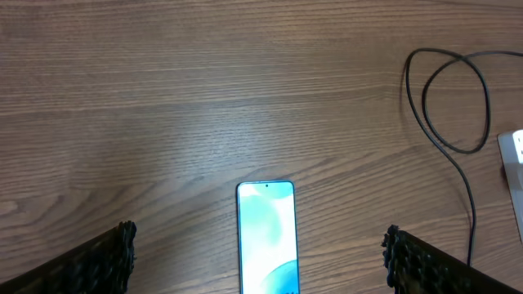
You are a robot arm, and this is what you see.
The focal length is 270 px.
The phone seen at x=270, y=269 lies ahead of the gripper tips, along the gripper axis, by sixteen centimetres.
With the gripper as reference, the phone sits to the right.
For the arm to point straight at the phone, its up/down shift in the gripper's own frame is twenty-one centimetres down.
